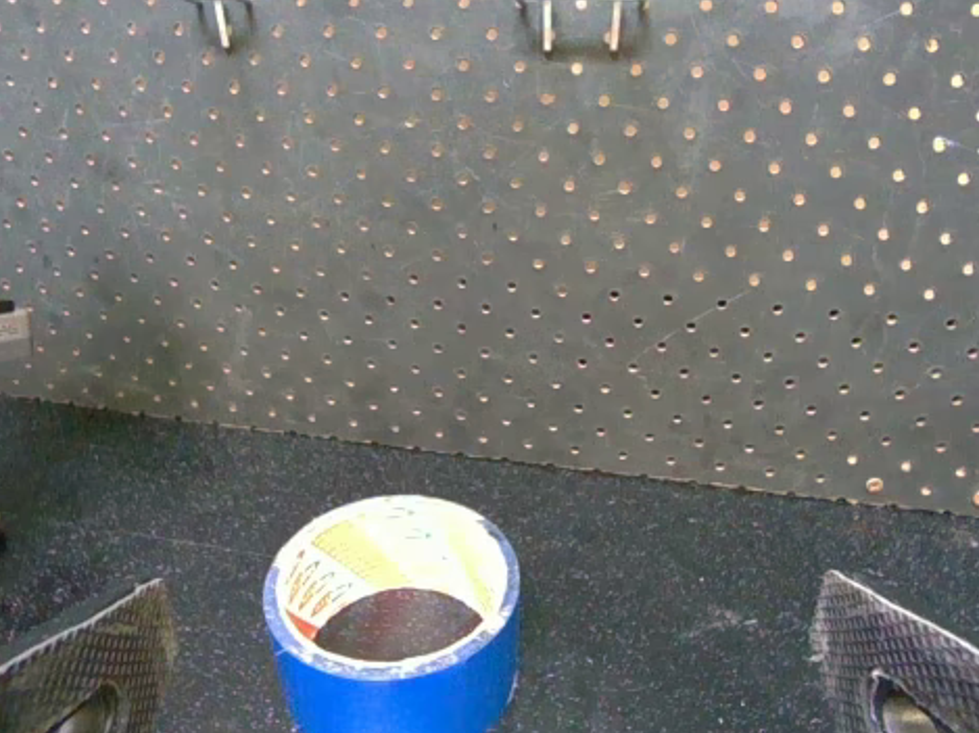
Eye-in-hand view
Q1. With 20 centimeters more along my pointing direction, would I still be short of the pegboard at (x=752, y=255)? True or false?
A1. true

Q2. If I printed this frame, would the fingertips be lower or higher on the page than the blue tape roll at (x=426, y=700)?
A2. higher

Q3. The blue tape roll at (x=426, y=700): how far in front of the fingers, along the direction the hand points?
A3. ~7.3 centimeters

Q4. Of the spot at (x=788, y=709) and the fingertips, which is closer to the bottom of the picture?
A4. the spot at (x=788, y=709)

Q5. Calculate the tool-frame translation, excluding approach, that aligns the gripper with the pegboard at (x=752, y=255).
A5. 11.5 centimeters to the right and 2.7 centimeters down

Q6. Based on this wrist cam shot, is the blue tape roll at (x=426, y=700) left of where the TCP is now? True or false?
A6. true

